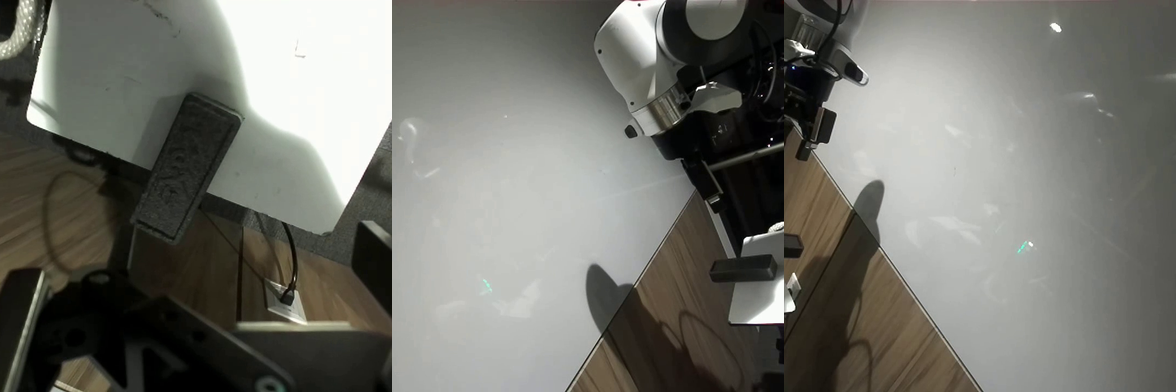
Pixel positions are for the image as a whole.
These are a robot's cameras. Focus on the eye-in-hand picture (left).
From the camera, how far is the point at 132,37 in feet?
1.106

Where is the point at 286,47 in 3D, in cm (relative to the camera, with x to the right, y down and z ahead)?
(7.2, -11.8, 32.3)

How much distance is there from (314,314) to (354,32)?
26.44 inches

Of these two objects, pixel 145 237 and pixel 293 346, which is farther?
pixel 145 237

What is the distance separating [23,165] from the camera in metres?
1.029

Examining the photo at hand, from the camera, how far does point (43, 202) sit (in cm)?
85.5

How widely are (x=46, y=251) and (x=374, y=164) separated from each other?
3.211ft

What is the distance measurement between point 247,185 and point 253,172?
13 millimetres

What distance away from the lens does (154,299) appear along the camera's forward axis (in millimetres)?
95

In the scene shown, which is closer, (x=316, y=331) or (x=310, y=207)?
(x=316, y=331)

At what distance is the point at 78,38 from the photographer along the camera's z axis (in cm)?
34.4

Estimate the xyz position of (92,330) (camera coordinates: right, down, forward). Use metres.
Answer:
(-0.030, 0.039, 0.115)

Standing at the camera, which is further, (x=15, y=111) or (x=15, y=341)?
(x=15, y=111)

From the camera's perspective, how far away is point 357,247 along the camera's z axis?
0.163 metres

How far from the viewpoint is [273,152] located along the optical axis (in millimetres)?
343

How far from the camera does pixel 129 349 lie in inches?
3.81

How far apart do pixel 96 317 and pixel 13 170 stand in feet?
3.152
